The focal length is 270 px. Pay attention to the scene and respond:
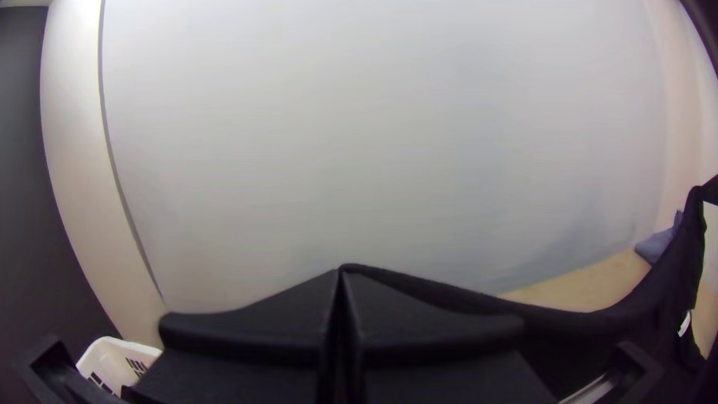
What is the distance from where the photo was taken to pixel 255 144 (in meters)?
0.478

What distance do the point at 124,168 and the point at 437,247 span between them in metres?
0.813

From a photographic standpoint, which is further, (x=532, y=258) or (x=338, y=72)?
(x=532, y=258)

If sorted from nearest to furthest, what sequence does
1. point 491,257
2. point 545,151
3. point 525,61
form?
point 525,61
point 545,151
point 491,257

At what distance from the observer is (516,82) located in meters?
0.431

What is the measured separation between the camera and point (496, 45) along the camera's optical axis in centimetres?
40.7

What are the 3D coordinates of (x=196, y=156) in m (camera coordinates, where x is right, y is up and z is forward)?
(-0.346, 0.100, 0.487)

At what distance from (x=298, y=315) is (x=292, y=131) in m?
0.459

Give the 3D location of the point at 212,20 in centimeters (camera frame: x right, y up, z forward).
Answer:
(-29.2, 37.8, 38.7)

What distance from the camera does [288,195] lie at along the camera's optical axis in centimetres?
51.1

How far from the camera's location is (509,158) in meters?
0.483

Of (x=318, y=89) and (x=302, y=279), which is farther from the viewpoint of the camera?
(x=302, y=279)

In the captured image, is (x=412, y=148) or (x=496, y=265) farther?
(x=496, y=265)

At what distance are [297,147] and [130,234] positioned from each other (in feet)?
1.941

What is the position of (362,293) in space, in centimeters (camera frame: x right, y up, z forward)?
(0.1, -2.5, 7.0)

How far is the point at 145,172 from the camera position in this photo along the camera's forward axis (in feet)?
1.640

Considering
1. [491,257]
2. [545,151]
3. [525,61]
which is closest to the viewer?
[525,61]

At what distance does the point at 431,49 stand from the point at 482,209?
0.335m

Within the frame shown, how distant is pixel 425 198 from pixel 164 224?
62.9 centimetres

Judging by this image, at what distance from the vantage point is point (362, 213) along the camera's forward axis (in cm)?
52.1

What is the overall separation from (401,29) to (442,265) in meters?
0.489

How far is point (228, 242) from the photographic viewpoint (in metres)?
0.549

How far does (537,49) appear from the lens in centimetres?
40.1
